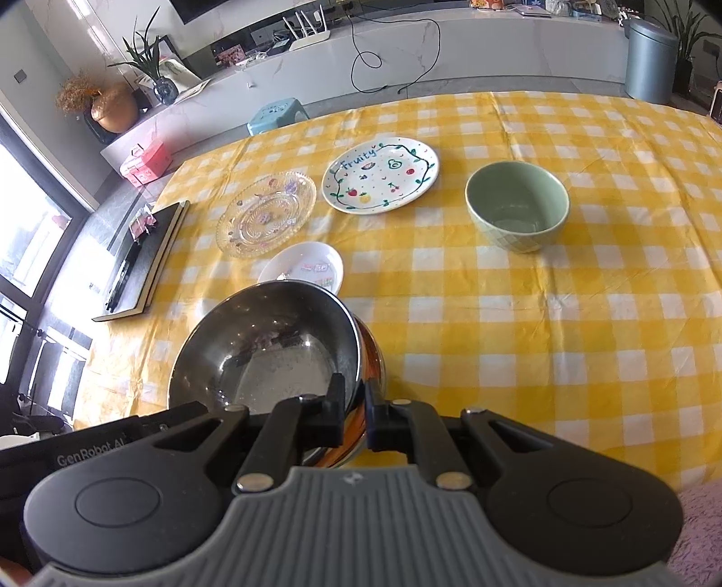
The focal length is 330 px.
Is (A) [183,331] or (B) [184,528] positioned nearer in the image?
(B) [184,528]

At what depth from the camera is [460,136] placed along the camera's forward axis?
40.1 cm

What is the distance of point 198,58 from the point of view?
1.428 metres

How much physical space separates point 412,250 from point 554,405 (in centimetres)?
19.7

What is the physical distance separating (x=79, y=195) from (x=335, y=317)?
2.615m

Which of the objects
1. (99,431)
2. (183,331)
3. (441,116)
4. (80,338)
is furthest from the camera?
(80,338)

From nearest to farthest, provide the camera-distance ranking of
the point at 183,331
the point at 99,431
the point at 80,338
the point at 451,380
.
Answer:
1. the point at 99,431
2. the point at 451,380
3. the point at 183,331
4. the point at 80,338

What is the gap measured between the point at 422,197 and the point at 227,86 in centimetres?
155.6

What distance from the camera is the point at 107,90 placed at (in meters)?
1.351

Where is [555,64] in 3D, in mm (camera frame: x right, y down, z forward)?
(892, -1071, 1024)

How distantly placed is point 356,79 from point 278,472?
1626 mm

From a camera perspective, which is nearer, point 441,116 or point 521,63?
point 441,116

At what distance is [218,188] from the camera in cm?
51.0

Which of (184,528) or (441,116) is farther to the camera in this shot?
(441,116)

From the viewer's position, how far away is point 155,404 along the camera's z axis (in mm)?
330

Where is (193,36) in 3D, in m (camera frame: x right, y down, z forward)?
(-0.889, -1.473, 1.258)

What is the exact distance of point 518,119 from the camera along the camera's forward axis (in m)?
0.390

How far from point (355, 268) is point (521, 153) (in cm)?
25.7

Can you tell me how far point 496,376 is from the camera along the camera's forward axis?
24.7 centimetres

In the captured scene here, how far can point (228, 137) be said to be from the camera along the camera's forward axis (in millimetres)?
1542

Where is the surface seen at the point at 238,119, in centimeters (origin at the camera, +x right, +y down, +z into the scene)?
(-61.3, -96.9, 151.8)

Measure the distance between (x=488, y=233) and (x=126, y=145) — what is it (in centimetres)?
232.0

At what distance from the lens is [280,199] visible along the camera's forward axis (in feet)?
1.415
